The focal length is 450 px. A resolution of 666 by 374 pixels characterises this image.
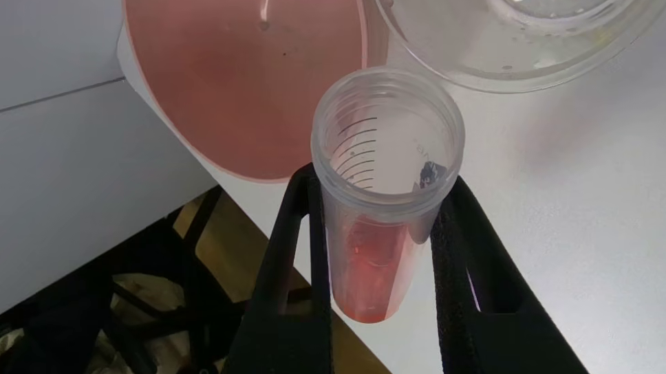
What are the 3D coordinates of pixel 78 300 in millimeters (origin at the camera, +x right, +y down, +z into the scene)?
(-457, 205, 796)

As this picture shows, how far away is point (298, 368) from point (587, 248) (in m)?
0.225

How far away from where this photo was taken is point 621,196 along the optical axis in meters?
0.221

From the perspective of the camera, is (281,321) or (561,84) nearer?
(281,321)

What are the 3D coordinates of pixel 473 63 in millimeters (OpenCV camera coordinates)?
(75, -65, 234)

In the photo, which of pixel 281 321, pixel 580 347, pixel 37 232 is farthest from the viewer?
pixel 37 232

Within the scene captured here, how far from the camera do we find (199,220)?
1.145m

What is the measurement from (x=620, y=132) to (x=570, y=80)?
0.114 ft

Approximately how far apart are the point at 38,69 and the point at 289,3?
202 millimetres

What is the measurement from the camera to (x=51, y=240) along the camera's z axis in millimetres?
525

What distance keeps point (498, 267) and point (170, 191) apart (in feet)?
2.298

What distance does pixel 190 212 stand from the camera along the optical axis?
1301 millimetres

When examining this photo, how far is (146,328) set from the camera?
884 millimetres

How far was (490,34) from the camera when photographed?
22.4cm

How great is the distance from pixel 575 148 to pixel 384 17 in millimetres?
124

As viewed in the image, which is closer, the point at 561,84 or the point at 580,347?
the point at 561,84

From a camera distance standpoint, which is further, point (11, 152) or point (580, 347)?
point (11, 152)

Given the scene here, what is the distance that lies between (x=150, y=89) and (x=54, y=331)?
0.705m

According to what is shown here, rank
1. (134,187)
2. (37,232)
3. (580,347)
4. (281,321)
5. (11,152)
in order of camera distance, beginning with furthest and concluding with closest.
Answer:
(134,187), (37,232), (11,152), (580,347), (281,321)

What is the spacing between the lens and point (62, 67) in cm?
34.5

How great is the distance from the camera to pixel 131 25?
24.4cm

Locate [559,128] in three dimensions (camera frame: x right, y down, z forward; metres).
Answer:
(0.116, -0.030, 0.224)

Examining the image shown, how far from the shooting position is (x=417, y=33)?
9.61 inches
